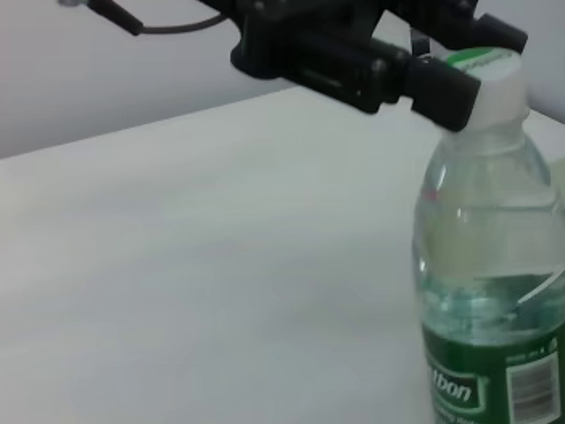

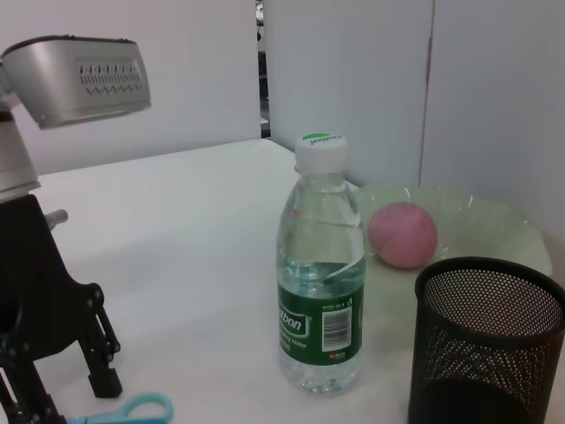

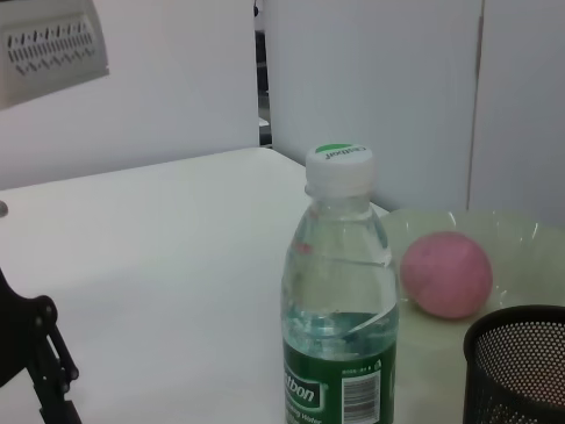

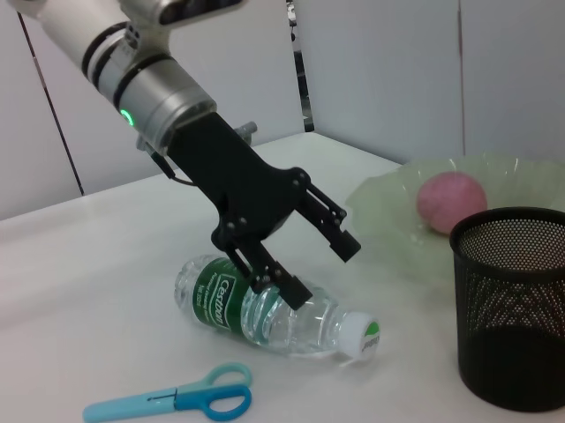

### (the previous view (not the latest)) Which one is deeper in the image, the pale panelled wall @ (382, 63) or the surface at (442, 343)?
pale panelled wall @ (382, 63)

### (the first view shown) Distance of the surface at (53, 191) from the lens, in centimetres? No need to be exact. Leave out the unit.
78

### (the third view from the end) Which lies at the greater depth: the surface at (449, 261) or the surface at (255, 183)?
surface at (255, 183)

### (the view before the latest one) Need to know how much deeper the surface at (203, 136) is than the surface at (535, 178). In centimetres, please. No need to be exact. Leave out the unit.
38

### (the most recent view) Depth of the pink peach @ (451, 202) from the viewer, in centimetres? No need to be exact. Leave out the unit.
52

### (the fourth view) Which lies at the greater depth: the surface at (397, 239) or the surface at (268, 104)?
surface at (268, 104)

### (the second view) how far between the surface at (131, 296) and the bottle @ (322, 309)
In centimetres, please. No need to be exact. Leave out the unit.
23

